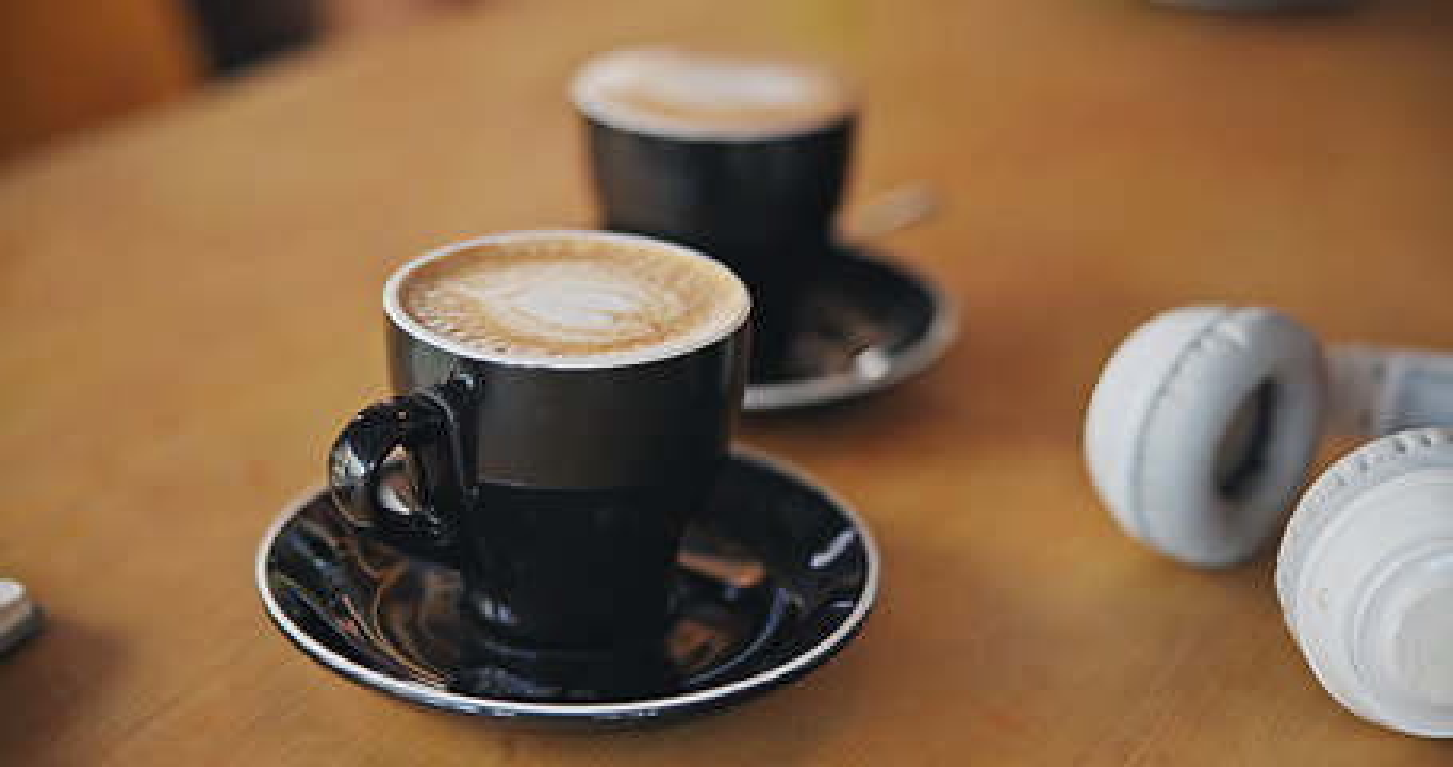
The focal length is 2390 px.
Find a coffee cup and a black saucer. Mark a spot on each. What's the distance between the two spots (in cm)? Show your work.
Coffee cup: pixel (550, 426), depth ≈ 55.4 cm
Black saucer: pixel (704, 659), depth ≈ 58.6 cm
Difference across the image ≈ 6.8 cm
Depth difference = 58.6 − 55.4 = 3.2 cm
Straight-line distance = √(difference across the image² + depth difference²) = √(6.8² + 3.2²) = 7.5 cm
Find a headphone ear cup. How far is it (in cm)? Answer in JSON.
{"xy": [1205, 429], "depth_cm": 60.7}
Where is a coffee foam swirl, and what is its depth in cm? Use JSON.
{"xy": [573, 298], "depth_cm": 59.1}
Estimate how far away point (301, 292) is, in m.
0.80
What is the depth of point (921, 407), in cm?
73.6
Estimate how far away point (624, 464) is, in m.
0.56
